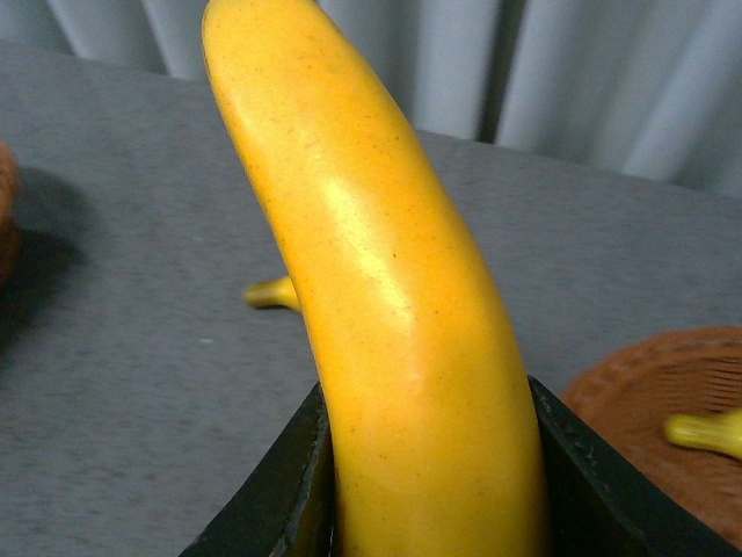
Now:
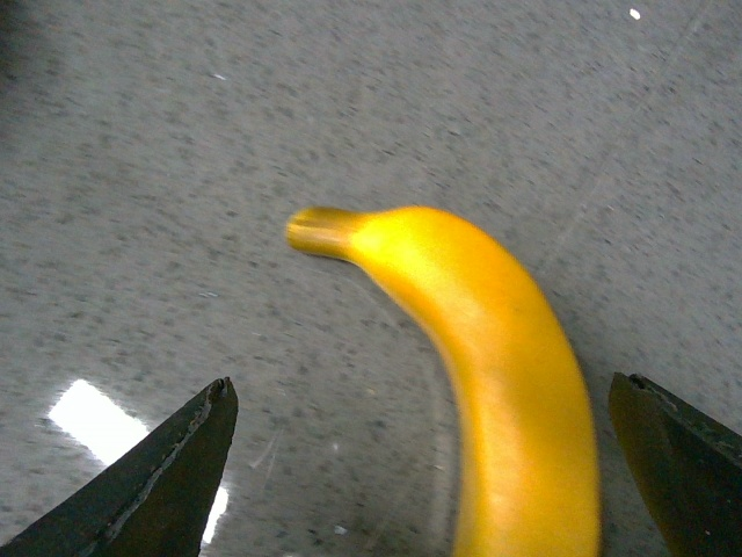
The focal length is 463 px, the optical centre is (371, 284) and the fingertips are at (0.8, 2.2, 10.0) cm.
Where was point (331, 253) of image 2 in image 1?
[269, 302]
